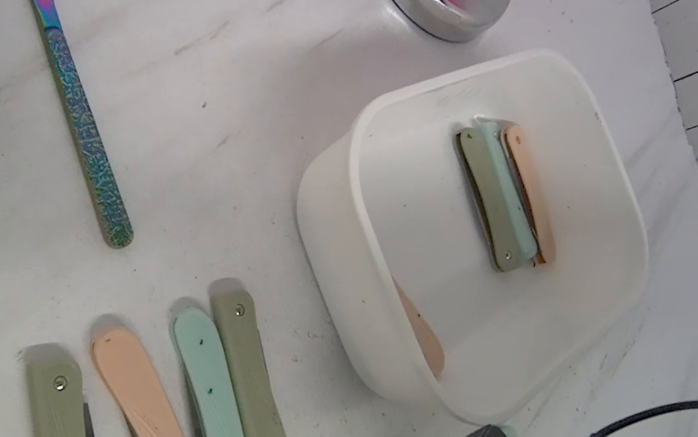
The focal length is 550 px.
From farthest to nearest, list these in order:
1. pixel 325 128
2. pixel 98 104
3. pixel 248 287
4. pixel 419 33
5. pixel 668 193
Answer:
pixel 668 193 → pixel 419 33 → pixel 325 128 → pixel 248 287 → pixel 98 104

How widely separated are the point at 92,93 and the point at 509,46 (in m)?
0.371

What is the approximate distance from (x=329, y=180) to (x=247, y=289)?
0.068 metres

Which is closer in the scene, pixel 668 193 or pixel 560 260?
pixel 560 260

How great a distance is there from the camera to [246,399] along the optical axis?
0.860ft

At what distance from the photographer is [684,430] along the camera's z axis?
557mm

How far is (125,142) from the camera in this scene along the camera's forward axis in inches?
10.23

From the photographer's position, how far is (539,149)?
0.466 m

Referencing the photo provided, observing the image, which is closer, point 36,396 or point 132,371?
point 36,396

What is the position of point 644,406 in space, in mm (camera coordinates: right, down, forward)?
(230, 145, 521)

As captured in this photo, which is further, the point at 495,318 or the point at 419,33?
the point at 419,33

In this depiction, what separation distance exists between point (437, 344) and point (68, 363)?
0.230 m

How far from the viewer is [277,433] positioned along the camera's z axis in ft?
0.884

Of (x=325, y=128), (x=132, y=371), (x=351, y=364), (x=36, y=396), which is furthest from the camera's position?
(x=325, y=128)

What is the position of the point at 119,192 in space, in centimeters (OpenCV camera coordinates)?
(-11.1, -1.2, 25.2)

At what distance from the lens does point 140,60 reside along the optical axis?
277 mm

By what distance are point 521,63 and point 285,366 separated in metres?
0.246

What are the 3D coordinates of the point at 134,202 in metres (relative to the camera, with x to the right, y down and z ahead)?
(-0.105, -0.007, 0.256)

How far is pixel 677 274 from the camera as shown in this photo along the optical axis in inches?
24.36

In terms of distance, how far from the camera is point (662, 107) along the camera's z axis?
69.1cm

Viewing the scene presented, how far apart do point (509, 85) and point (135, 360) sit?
0.317 meters

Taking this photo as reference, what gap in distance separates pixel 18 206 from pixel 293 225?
0.501 feet

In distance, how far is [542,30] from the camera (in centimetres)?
56.3
